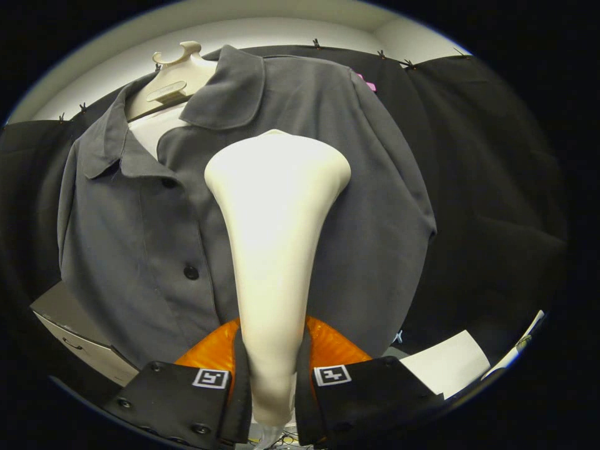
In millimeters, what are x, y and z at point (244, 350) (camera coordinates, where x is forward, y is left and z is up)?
(85, 27, -76)

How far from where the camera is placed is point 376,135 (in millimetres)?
161

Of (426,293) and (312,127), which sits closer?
(312,127)

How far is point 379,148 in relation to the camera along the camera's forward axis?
161 mm

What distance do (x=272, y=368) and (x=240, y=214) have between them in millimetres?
99

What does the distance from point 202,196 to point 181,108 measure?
11.4 centimetres

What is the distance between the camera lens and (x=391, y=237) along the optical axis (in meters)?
0.17

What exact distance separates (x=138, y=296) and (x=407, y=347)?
1.64 m

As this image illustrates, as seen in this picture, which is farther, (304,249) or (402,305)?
(402,305)

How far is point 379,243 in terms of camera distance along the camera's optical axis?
0.576ft

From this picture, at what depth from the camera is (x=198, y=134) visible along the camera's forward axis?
0.15m

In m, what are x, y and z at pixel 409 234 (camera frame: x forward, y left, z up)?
(0.170, -0.101, -0.008)

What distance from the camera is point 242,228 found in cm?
10.0

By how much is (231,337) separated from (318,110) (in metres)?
0.21

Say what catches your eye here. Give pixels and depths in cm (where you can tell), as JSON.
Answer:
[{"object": "light grey cardboard box", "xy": [79, 331]}, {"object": "wide collar", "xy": [239, 94], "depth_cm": 14.0}, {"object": "cream-white plastic garment steamer", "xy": [275, 250], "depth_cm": 9.7}]

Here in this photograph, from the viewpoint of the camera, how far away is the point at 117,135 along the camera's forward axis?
132 mm

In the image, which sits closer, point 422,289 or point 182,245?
point 182,245

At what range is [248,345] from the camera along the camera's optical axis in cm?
8.9
